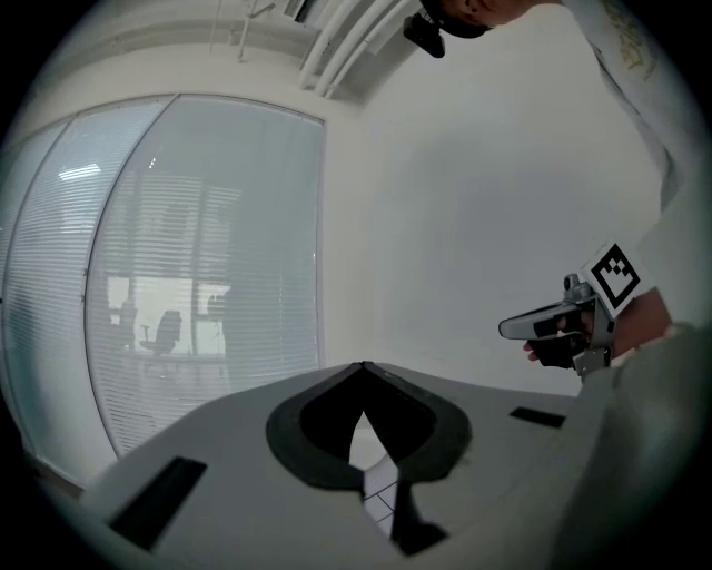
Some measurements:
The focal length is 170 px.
Query: quick q: the spot at pixel 432,300 under 37 centimeters from the cam? (Y/N)
Result: N
Query: Can you tell me whether the spot at pixel 387,327 or the spot at pixel 293,341 is closer to the camera? Reply in plain English.
Result: The spot at pixel 293,341, I think.
Query: Does the camera see the spot at pixel 415,214 from a shorter distance than the spot at pixel 333,242? (Y/N)
Result: Y
Query: Find the depth of the spot at pixel 320,161. Use centimetres. Reply in plain English.
Result: I'd estimate 85.1 centimeters.
Query: Based on this photo, what's the distance between the spot at pixel 320,161 and the spot at pixel 387,327 (centimetres)? Reply in plain English.
Result: It comes to 99.6 centimeters.
Query: Work out how far the spot at pixel 293,341 is from the spot at pixel 333,242. Use centimetres. Reply in plain English.
Result: Looks like 49.3 centimeters.
Query: I want to know how far the spot at pixel 274,238 is from the camera. Use centimetres. Reply in plain English.
Result: It's roughly 67.0 centimeters from the lens.
